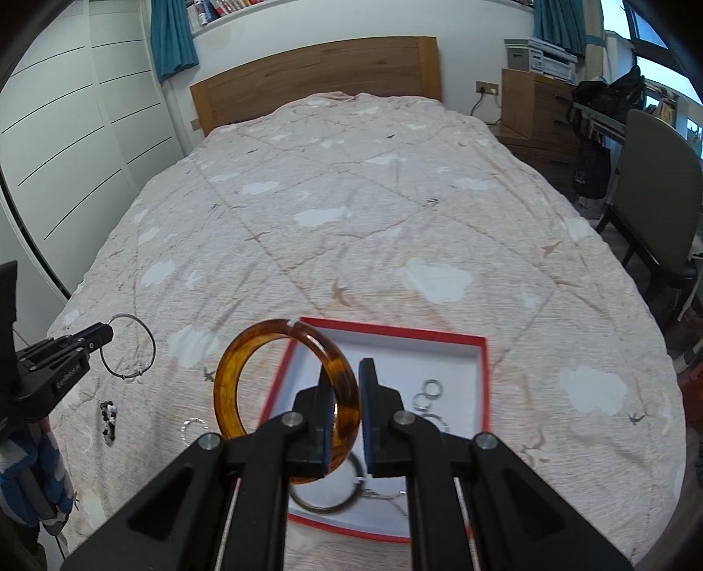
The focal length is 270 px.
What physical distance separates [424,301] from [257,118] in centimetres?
150.9

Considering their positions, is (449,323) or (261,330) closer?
(261,330)

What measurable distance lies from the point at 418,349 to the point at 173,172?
1271 mm

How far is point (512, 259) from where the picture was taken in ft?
1.178

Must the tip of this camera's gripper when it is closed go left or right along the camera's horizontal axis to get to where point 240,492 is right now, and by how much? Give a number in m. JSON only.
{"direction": "left", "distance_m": 0.026}

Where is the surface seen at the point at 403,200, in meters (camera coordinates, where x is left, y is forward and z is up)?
(-0.114, 0.522, 0.196)

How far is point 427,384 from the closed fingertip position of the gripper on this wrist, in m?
0.168

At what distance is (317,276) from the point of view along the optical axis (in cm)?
38.8

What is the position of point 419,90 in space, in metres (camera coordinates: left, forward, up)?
(-0.430, 1.226, 1.227)

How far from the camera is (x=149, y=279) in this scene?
1.523 feet

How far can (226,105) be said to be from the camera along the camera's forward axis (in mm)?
1291

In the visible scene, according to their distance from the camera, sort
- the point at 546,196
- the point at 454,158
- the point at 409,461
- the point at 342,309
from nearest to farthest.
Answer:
the point at 409,461
the point at 342,309
the point at 546,196
the point at 454,158

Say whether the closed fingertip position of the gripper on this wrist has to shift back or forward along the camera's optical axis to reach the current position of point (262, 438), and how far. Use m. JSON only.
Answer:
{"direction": "back", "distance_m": 0.061}

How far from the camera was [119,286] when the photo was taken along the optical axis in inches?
18.65

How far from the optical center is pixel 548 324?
0.276 m

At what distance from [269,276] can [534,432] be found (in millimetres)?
412

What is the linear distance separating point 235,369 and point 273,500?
0.087 m

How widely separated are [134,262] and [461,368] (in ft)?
2.441

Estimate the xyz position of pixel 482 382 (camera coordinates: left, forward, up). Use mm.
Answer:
(-135, 237, -87)

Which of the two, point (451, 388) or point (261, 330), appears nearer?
point (261, 330)

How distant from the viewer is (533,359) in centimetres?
25.0

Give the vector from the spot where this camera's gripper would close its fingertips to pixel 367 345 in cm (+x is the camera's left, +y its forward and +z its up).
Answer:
(-2.1, 17.2, -1.9)

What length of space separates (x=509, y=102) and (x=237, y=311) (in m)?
1.868

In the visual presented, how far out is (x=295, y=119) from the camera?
3.401 feet

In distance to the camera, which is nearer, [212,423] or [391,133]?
[212,423]

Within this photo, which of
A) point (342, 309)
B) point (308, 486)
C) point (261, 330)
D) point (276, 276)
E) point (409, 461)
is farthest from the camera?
point (276, 276)

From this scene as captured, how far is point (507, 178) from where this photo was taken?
526mm
